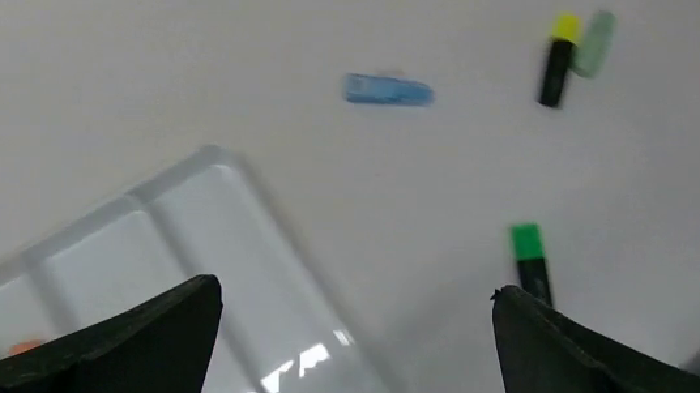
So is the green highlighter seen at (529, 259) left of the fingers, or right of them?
Right

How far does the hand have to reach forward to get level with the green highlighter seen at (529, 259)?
7.6 inches

